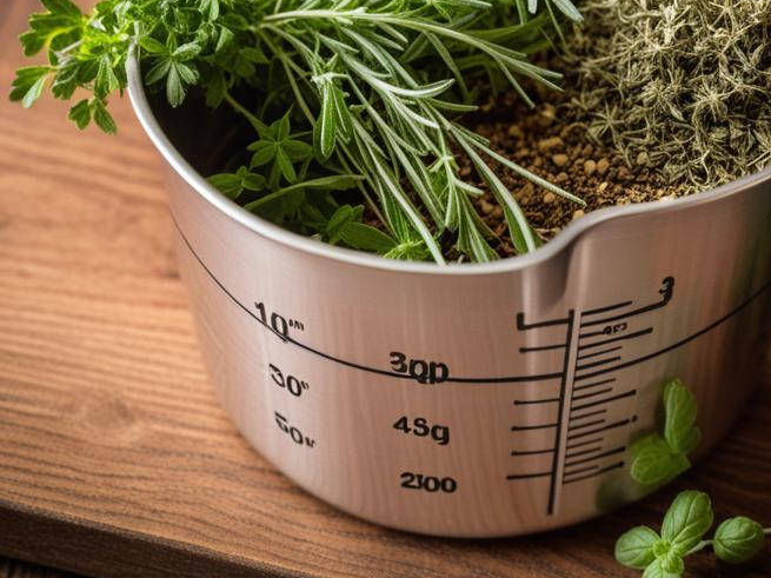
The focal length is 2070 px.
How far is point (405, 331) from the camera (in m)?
0.261
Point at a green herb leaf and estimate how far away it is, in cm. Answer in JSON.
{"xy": [679, 417], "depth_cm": 28.1}
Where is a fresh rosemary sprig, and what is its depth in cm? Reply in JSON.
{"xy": [370, 5], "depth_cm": 29.0}
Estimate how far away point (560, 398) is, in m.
0.274
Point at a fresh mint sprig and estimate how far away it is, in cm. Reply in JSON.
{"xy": [668, 442], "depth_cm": 28.5}
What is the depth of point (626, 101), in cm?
29.3
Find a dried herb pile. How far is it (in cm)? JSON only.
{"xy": [695, 45], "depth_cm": 28.7}
